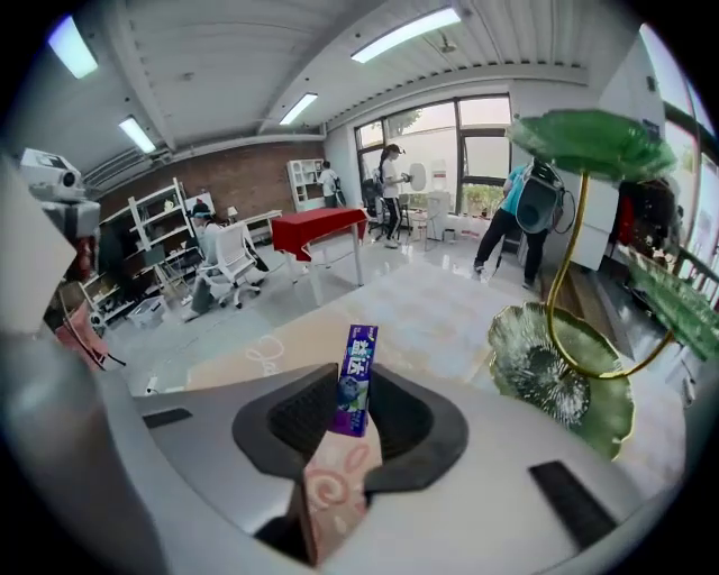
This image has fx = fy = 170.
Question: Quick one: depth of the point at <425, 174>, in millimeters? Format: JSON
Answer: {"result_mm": 2906}

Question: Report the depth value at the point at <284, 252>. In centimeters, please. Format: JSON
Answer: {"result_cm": 186.1}

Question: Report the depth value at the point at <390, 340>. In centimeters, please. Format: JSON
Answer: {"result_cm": 25.1}

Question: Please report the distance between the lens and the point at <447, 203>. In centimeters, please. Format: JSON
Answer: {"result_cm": 253.7}

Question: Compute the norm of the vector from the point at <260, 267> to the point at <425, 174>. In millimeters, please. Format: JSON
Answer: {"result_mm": 3388}

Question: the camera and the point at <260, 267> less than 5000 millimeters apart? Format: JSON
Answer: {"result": true}

